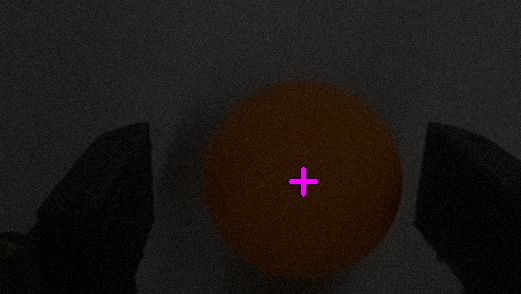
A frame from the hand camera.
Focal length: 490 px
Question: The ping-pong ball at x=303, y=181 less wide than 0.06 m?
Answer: yes

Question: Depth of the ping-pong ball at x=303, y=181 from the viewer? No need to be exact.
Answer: approx. 0.09 m

